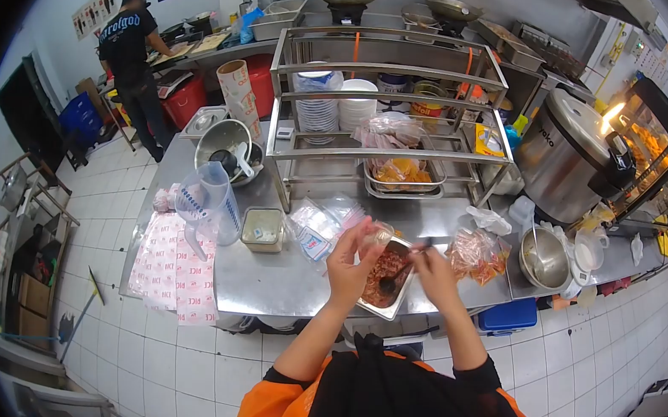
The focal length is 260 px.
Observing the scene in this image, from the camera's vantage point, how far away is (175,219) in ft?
2.35

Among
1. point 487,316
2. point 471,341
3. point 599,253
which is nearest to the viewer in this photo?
point 471,341

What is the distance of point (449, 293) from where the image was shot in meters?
0.39

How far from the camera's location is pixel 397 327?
112.1 cm

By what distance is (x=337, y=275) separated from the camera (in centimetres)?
37.2

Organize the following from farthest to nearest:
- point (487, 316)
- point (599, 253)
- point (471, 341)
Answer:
point (487, 316) → point (599, 253) → point (471, 341)

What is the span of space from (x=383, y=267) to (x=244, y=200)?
1.595 feet

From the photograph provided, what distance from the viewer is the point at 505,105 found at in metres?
1.89

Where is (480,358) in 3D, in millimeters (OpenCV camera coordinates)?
(248, 261, 344)

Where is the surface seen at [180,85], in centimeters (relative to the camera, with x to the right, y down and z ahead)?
(-136.7, -106.8, 179.3)

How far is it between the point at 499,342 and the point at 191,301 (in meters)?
1.59

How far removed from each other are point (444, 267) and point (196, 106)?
2237 mm

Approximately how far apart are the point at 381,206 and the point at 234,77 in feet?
1.92

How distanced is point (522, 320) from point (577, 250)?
42.6 centimetres

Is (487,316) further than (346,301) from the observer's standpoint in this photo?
Yes

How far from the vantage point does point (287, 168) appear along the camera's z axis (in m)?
0.73

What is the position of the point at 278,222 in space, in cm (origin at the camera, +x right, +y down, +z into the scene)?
(-13.8, 3.5, 63.7)

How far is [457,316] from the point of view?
376 millimetres

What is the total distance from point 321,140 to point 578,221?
0.99m

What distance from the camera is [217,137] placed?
2.335 ft

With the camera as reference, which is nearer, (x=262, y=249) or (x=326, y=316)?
(x=326, y=316)

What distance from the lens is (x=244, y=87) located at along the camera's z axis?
0.65 meters
